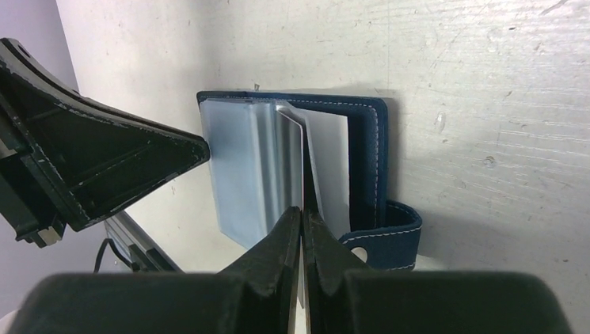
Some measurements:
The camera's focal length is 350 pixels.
Out of point (571, 244) and point (242, 251), closest to the camera is point (571, 244).
Of point (480, 224) and point (218, 3), the one nearer the lens is point (480, 224).
Between point (544, 187) and point (328, 141), the greater distance from the camera belongs to point (328, 141).
